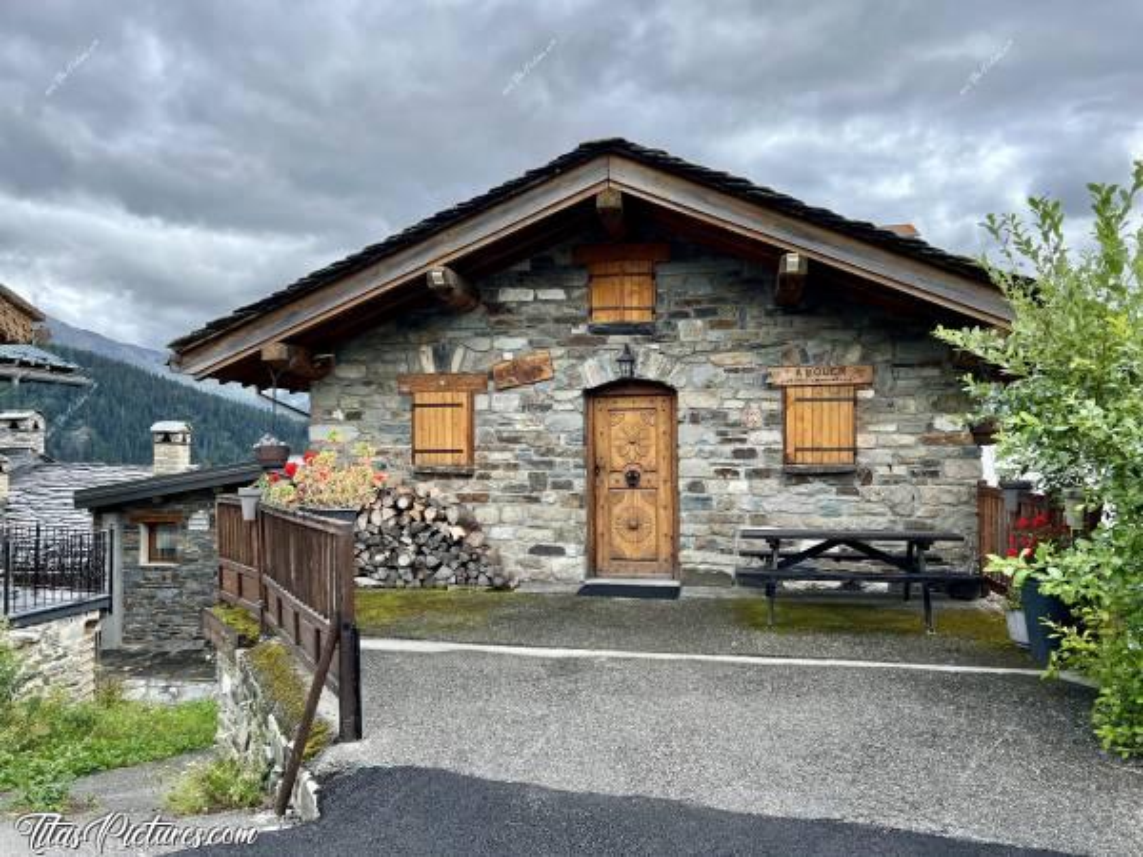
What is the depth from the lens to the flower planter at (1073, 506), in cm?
470.3
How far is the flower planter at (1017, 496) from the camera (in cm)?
597.7
